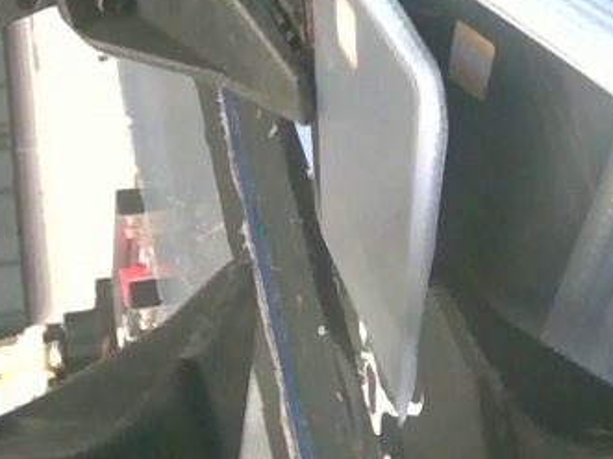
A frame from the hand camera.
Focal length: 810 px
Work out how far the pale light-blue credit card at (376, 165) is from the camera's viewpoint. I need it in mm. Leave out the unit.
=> 137
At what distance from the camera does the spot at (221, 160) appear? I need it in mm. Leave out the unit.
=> 455
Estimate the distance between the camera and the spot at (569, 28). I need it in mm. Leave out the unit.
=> 105
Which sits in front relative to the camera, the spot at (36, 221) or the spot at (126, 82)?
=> spot at (126, 82)
